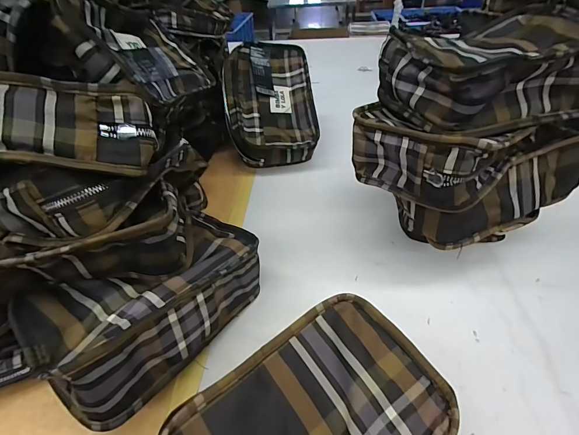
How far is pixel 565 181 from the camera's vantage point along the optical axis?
33.2cm

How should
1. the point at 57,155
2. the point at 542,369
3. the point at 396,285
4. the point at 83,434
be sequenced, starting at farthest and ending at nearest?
the point at 396,285 > the point at 542,369 > the point at 83,434 > the point at 57,155

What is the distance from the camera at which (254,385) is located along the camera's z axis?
0.236 metres

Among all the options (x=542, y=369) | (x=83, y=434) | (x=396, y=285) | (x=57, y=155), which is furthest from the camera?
(x=396, y=285)

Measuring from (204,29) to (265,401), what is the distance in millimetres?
506

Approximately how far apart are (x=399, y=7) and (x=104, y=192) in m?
1.469

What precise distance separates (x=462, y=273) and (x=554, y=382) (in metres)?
0.119

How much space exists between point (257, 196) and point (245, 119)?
12.2 cm

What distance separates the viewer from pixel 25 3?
25.5cm

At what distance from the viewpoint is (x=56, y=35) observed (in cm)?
27.7

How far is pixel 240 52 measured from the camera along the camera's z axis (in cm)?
52.7

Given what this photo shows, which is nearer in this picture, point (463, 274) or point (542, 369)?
point (542, 369)

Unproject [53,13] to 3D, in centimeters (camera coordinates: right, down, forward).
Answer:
(-19.2, -16.6, 26.9)

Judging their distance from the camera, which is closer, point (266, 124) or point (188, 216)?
point (188, 216)

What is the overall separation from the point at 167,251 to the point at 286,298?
5.47 inches

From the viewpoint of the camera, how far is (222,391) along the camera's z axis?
0.227 meters

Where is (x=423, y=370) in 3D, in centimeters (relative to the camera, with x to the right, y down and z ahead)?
(9.3, 10.7, 23.0)

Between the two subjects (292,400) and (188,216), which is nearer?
(292,400)

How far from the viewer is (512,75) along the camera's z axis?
0.834ft

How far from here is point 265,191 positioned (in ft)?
1.651

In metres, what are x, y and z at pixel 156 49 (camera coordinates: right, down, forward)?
(-0.142, -0.178, 0.352)

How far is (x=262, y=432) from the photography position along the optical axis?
22.4 centimetres

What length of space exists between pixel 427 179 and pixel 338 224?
0.186 m
